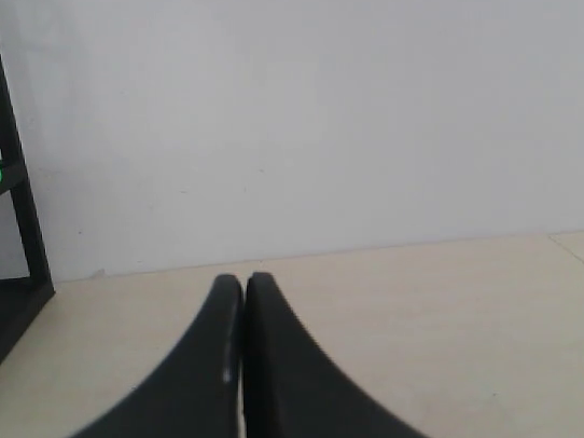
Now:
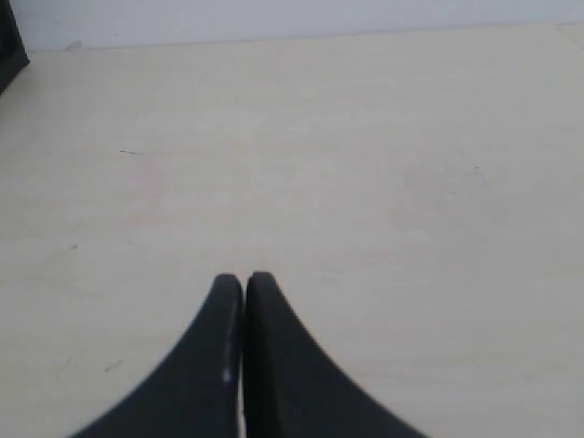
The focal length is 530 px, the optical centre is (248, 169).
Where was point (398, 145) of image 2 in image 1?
[412, 370]
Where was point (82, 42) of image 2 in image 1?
[105, 270]
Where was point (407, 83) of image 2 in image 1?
[413, 301]
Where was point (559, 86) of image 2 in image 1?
[560, 300]
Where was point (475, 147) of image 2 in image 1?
[488, 371]
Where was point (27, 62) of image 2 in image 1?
[53, 293]
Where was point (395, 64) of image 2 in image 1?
[400, 281]
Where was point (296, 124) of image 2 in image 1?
hidden
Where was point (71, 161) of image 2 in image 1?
[90, 401]
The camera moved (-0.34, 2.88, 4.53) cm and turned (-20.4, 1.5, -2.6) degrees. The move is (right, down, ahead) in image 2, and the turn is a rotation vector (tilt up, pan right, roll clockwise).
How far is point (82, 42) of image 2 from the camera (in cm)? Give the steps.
Match in image 1: (105, 270)
Lens distortion: small
Without the rotation = (105, 270) rotated by (20.4, -1.5, 2.6) degrees = (90, 72)
Disparity in y = 72 - 42 = 30 px
Pixels from centre = 72 - 169 = -97 px
Depth = (focal length · move down - pixels from centre · move ahead) / disparity = (530 · 2.88 - (-97) · 4.53) / 30 = (1526.4 - (-439.41)) / 30 = 1965.81 / 30 = 65.5 cm
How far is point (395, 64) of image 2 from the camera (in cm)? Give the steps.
Match in image 1: (400, 281)
Lens distortion: small
Without the rotation = (400, 281) rotated by (20.4, -1.5, 2.6) degrees = (382, 96)
Disparity in y = 96 - 64 = 32 px
Pixels from centre = 96 - 169 = -73 px
Depth = (focal length · move down - pixels from centre · move ahead) / disparity = (530 · 2.88 - (-73) · 4.53) / 32 = (1526.4 - (-330.69)) / 32 = 1857.09 / 32 = 58.0 cm
